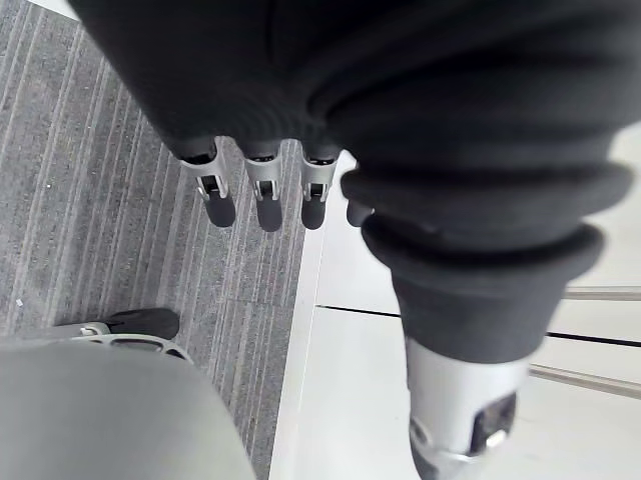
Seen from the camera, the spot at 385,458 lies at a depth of 0.42 m.
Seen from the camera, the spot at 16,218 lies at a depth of 0.40 m.
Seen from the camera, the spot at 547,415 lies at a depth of 0.27 m.
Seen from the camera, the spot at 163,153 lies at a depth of 0.47 m.
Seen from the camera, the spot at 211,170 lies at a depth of 0.13 m.
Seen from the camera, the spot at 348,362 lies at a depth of 0.48 m.
